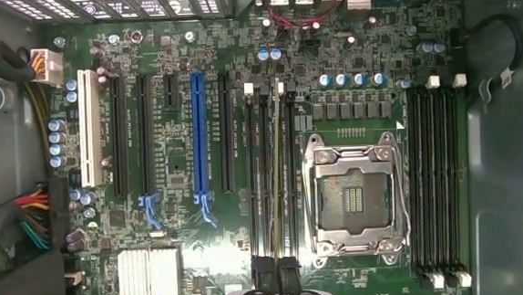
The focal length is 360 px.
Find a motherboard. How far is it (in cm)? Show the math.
Position in the image: (225, 142)
Opposite edges: (59, 174), (466, 160)
Size in pixels = sqrt((466 - 59)**2 + (174 - 160)**2) = 407 px
Physical size ~ 31.6 cm
Distance from the camera = focal length * physical size / size in pixels = 360 * 31.6 / 407 = 28.0 cm
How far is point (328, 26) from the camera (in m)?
0.277
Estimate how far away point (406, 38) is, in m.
0.278
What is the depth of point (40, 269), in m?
0.228
